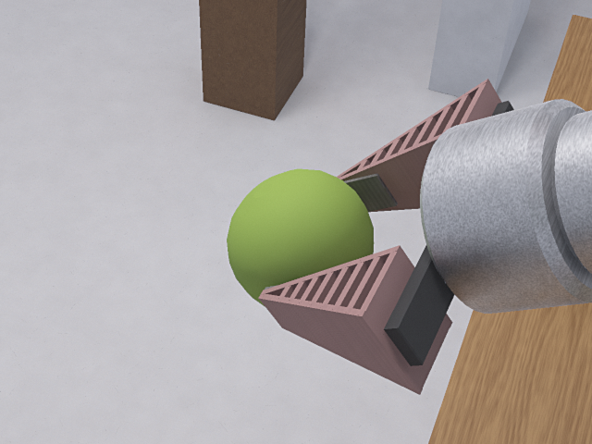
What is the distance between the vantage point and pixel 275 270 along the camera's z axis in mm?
390

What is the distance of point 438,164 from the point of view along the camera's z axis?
337 millimetres

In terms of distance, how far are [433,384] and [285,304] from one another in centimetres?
130.9

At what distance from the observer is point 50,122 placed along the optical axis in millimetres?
2084

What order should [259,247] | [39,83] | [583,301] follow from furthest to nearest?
[39,83] → [259,247] → [583,301]

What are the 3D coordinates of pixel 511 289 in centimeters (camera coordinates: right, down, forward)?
(7.2, 2.2, 32.7)

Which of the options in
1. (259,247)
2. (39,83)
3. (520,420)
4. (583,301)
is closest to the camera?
(583,301)

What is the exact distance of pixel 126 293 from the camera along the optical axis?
5.756 ft

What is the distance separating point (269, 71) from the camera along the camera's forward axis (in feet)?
6.630

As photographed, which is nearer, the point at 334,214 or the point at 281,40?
the point at 334,214

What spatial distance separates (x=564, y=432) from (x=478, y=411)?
58 millimetres

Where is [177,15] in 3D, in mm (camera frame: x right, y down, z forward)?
(-289, -503, 2386)

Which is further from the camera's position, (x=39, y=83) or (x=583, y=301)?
(x=39, y=83)

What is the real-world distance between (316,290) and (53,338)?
4.564ft

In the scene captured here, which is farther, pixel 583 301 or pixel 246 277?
pixel 246 277

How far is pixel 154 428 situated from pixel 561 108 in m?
1.321

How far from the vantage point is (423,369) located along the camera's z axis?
338mm

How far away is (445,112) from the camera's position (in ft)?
1.331

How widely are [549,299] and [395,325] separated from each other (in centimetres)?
5.3

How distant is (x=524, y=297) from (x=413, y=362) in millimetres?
43

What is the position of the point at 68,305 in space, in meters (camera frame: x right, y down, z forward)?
(-0.401, 0.148, 1.730)

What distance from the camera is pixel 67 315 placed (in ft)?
5.624

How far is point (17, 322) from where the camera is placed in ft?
5.578
